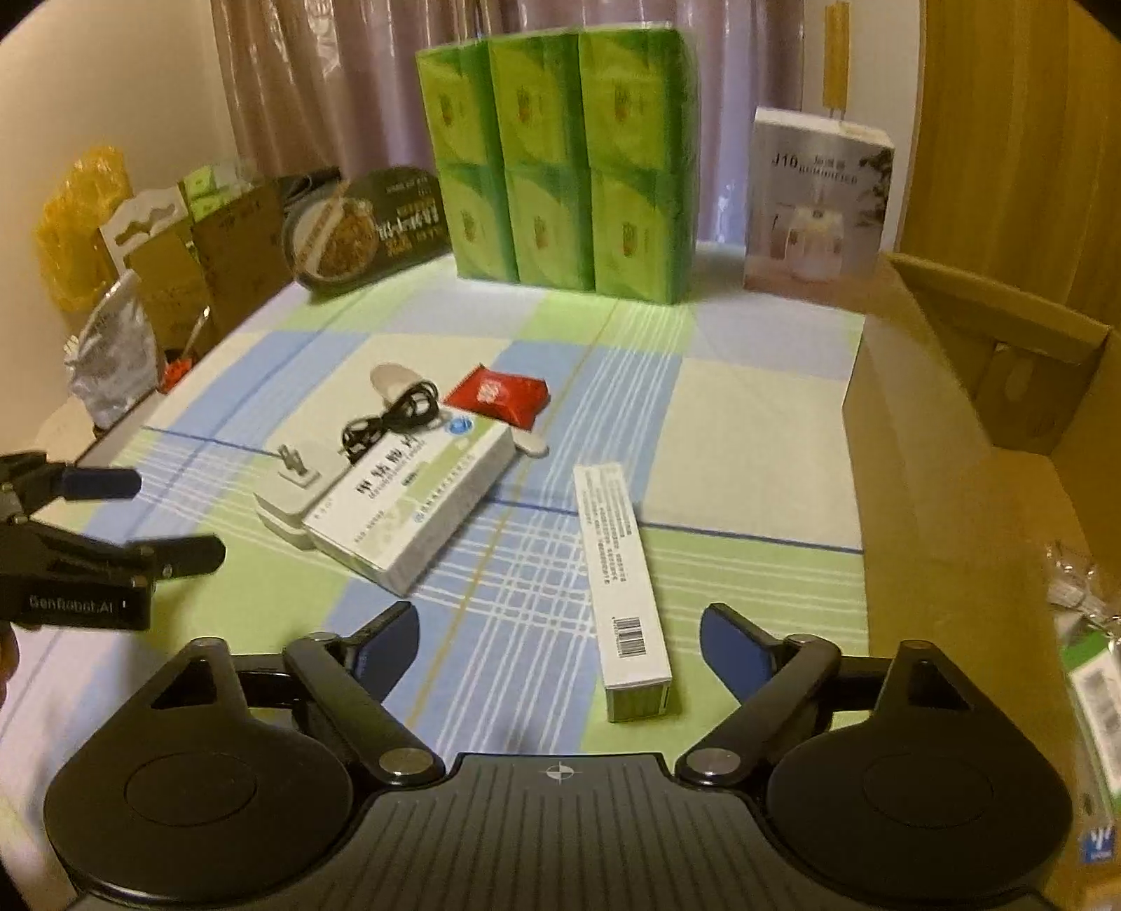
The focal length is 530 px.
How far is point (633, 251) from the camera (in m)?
0.437
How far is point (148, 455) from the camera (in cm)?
37.3
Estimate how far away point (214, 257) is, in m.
0.913
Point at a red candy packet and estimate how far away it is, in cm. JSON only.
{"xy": [516, 400], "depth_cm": 34.9}
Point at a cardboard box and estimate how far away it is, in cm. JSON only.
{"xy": [959, 517], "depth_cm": 14.4}
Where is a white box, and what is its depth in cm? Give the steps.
Position in the image: (628, 628)
Edge pixels: (591, 594), (651, 585)
Apparent size = √((651 − 591)² + (594 − 585)²) = 61 px
Actual size ≈ 2.5 cm
Depth = focal length × actual size ÷ apparent size = 530 × 2.5 ÷ 61 = 21.7 cm
